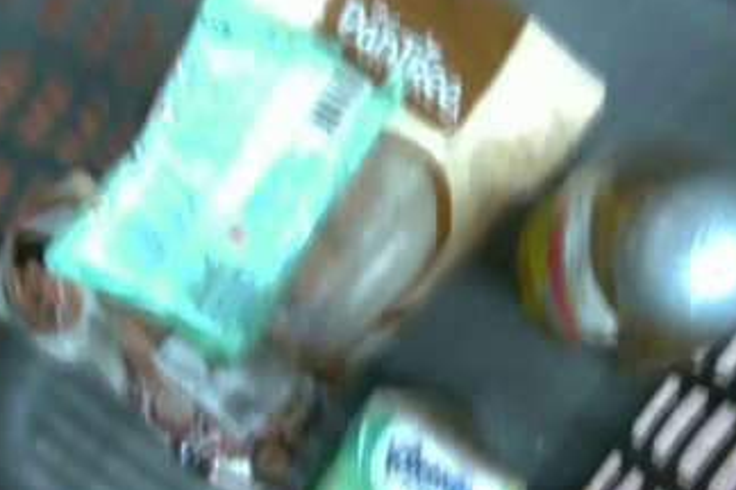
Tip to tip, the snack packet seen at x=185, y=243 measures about 113 millimeters.
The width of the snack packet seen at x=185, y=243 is 66 millimeters.
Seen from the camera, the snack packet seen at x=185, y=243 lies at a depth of 250 millimeters.
